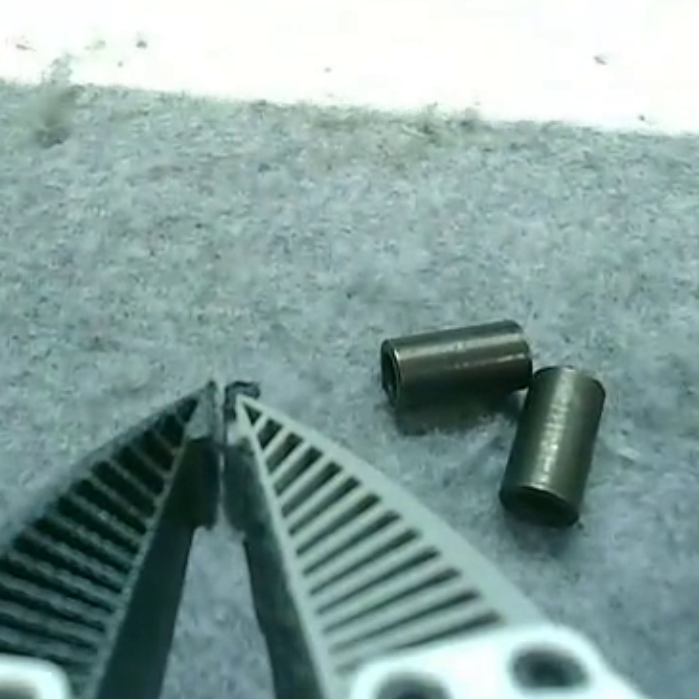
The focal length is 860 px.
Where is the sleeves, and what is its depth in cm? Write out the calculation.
Location: (454, 362)
Edge pixels: (381, 377), (530, 352)
Span in pixels = √((530 - 381)² + (377 - 352)²) = 151 px
Actual span ≈ 3.7 cm
Distance = focal length × actual span / span in pixels = 860 × 3.7 / 151 = 21.1 cm
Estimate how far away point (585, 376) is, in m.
0.210
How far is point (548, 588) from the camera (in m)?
0.194
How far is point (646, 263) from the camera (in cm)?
24.9
